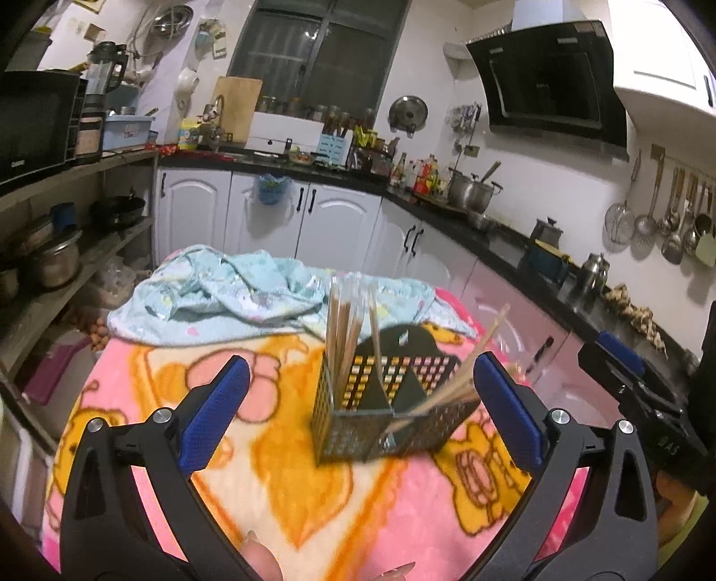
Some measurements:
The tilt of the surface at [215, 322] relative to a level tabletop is 3°.
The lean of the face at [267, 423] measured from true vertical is 90°.
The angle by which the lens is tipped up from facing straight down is 63°.
